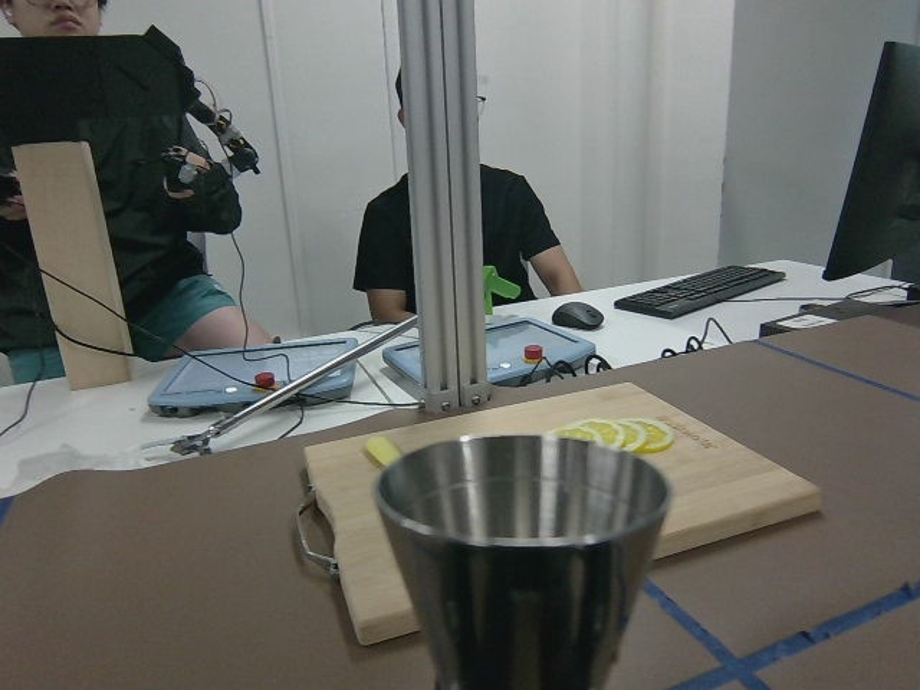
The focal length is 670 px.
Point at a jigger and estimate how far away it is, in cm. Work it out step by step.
Location: (522, 604)
Edges: (398, 562), (649, 562)
Apparent span = 649 - 398 = 251 px
True span ≈ 6.9 cm
Distance = focal length * true span / apparent span = 670 * 6.9 / 251 = 18.4 cm
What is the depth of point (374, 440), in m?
0.564
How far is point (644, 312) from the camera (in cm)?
134.4
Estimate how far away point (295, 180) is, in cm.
241.2
